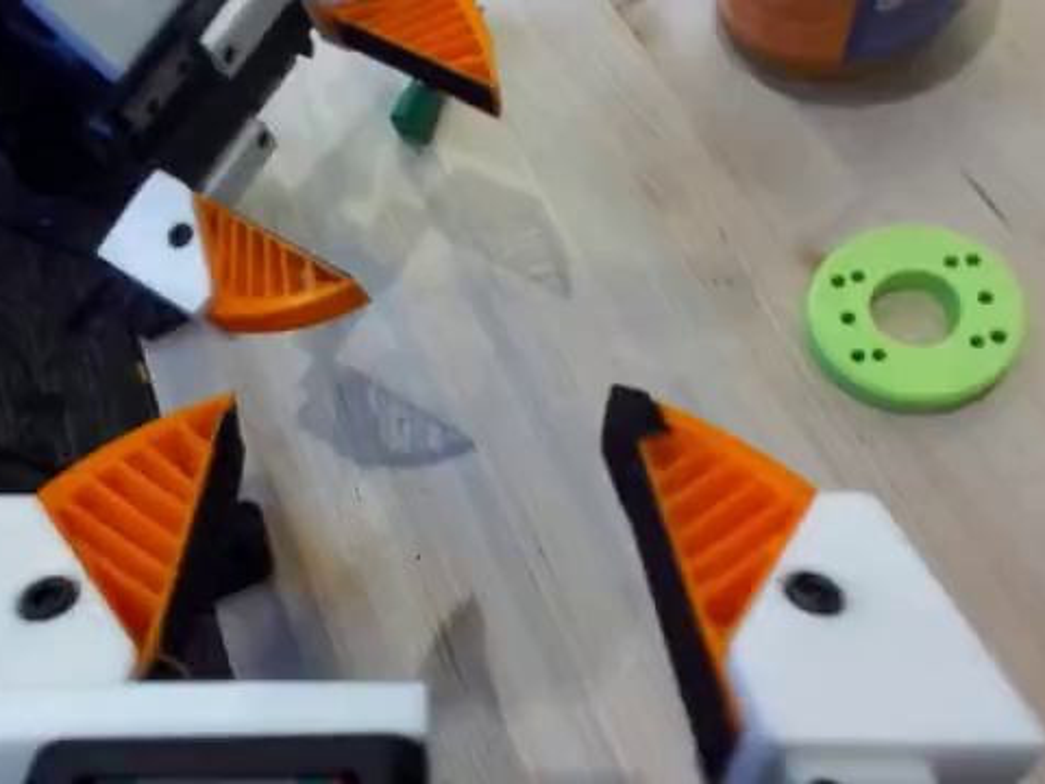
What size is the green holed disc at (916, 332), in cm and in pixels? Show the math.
Real size ≈ 8.9 cm
Opposite edges: (916, 227), (916, 410)
Size in the image = 410 - 227 = 183 px
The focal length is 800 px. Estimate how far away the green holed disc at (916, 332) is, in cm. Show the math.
Distance = focal length * real size / size in the image = 800 * 8.9 / 183 = 38.9 cm
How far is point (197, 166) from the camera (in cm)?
32.1
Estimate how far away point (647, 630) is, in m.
0.372
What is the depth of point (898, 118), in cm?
41.5
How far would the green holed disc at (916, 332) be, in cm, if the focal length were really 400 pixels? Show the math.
Distance = focal length * real size / size in the image = 400 * 8.9 / 183 = 19.5 cm
